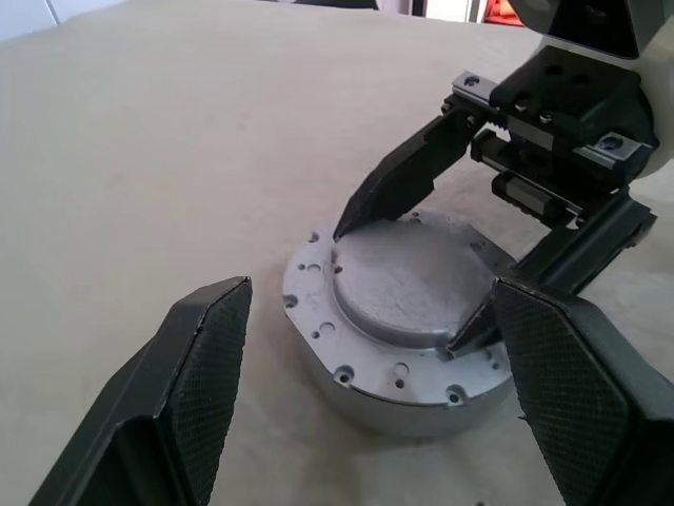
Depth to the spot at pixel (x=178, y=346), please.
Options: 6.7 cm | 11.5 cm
6.7 cm
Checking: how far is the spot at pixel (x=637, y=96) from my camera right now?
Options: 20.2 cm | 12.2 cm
12.2 cm
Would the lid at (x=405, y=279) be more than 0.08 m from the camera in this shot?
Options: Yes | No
Yes
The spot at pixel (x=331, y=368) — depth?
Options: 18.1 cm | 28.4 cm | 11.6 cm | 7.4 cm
11.6 cm
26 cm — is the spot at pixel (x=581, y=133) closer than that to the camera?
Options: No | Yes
Yes
